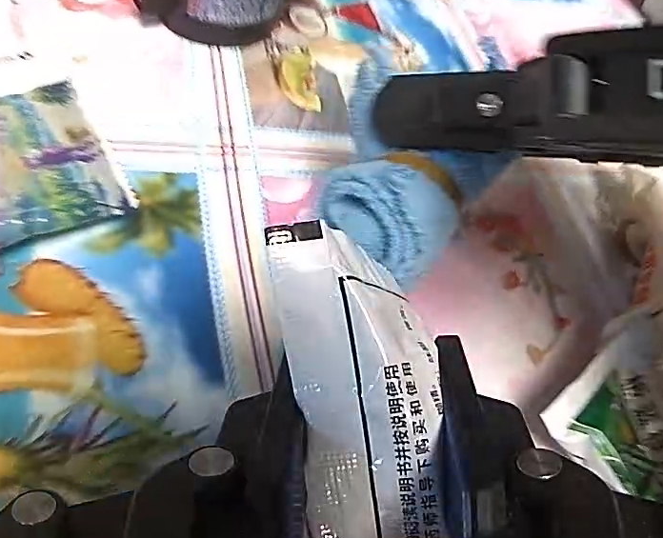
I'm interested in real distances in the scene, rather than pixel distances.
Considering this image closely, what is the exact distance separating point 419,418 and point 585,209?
208 mm

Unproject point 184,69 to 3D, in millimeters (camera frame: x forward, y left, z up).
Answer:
(230, 63, 82)

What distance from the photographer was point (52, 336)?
155 millimetres

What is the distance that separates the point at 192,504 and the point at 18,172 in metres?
0.153

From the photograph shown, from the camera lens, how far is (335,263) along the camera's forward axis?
0.308 ft

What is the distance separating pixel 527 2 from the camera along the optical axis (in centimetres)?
36.4

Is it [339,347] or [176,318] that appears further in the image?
[176,318]

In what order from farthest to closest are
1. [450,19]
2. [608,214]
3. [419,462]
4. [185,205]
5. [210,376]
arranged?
[450,19]
[608,214]
[185,205]
[210,376]
[419,462]

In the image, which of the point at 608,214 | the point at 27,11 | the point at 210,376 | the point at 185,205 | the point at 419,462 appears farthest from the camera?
the point at 608,214

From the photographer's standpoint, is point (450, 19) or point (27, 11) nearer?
point (27, 11)

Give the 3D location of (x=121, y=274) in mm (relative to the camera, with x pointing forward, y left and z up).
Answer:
(173, 65, -3)

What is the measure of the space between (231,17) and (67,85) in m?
0.079

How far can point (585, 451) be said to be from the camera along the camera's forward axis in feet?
0.599

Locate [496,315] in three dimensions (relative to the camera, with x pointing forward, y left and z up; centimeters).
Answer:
(21.1, -6.1, -1.8)

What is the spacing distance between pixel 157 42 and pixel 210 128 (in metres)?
0.056

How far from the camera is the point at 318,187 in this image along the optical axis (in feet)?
0.716

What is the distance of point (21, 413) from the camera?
141 mm

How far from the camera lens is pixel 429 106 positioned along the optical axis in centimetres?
14.4

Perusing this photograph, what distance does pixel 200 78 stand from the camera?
23.1 centimetres

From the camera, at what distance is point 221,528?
0.074 meters

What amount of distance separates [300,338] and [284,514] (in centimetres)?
2.8

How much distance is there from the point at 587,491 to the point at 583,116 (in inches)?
2.49

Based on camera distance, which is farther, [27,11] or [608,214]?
[608,214]
